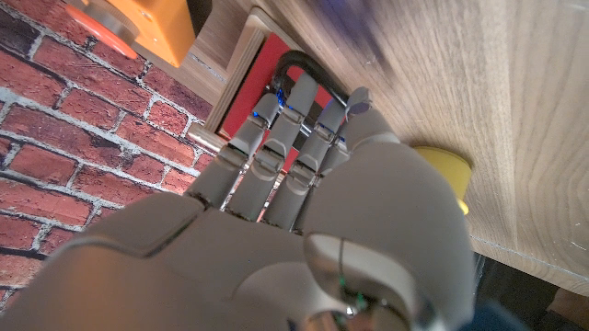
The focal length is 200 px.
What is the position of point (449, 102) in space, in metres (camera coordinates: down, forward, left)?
(-0.049, 0.156, -0.116)

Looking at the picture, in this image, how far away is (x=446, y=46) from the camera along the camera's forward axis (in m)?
0.12

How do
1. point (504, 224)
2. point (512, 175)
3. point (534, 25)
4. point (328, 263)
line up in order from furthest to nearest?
point (504, 224)
point (512, 175)
point (534, 25)
point (328, 263)

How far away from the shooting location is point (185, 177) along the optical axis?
60.0 centimetres

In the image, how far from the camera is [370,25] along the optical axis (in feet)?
0.43

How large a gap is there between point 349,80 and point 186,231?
0.18 m

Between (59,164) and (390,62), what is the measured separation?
26.48 inches

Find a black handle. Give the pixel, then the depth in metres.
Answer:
(307, 66), 0.129 metres

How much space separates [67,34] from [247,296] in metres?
0.65

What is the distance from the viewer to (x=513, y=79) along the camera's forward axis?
0.388 ft

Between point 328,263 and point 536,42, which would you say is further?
point 536,42

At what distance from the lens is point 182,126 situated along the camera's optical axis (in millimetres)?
572

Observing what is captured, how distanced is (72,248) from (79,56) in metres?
0.60

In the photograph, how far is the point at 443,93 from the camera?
15.1 cm

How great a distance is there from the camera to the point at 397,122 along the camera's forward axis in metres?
0.21

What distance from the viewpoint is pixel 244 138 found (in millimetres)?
116

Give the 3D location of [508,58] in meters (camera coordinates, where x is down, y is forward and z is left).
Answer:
(-0.057, 0.110, -0.113)

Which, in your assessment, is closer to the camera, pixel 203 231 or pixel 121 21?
pixel 203 231
